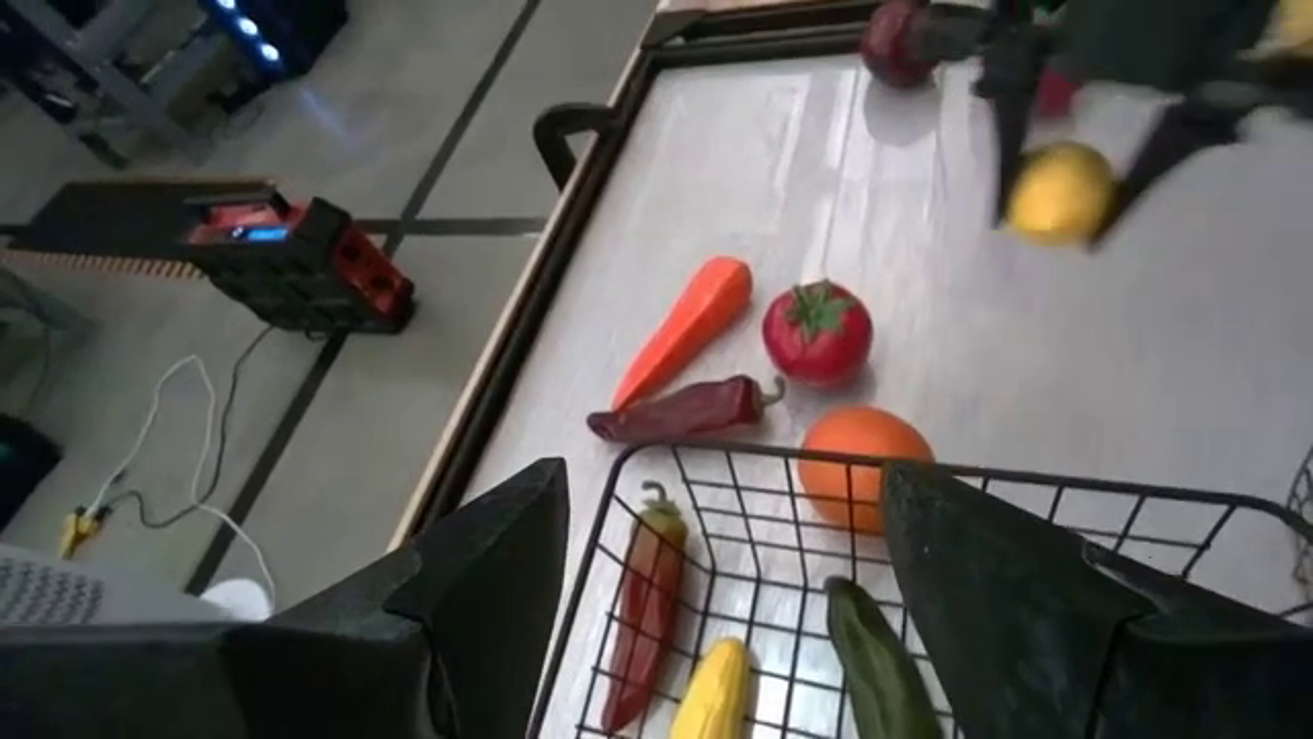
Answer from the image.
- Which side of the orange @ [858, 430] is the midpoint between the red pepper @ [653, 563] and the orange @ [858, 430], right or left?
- left
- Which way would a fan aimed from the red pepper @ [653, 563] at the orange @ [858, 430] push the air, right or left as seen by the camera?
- right
